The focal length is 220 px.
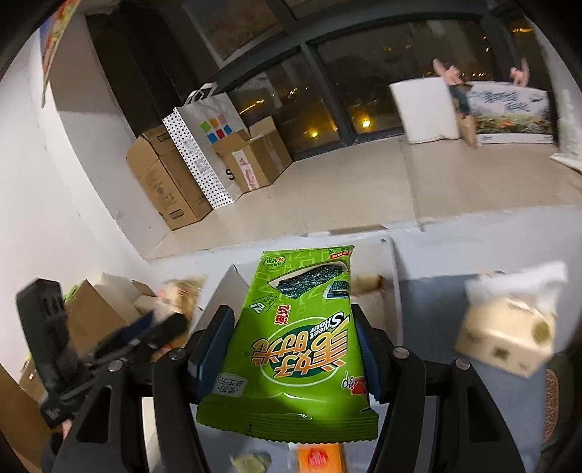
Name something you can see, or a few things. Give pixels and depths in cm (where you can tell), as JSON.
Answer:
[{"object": "tissue pack", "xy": [506, 328]}, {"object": "green seaweed snack bag", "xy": [295, 342], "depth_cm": 10.0}, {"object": "white box", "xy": [395, 291]}]

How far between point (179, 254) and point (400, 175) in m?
0.601

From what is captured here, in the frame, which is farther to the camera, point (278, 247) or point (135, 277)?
point (135, 277)

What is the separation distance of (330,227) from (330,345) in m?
0.279

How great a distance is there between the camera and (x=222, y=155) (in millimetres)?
690

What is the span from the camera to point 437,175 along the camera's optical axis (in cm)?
33.6

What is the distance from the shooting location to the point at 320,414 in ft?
0.224

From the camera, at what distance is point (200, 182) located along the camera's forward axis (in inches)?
28.76

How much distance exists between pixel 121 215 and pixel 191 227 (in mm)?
312

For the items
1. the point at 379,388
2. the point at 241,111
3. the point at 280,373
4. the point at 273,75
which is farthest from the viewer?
the point at 241,111

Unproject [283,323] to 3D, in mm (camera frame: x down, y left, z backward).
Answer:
(37, 2, -112)

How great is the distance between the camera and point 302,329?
0.106 m

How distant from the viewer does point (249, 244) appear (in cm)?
44.2

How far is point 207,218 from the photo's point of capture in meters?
0.737

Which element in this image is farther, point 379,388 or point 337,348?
point 337,348

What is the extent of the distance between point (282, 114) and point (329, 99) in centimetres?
20.5

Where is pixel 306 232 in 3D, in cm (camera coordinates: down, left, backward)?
(-3.3, -3.4, -37.5)

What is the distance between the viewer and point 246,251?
0.455m
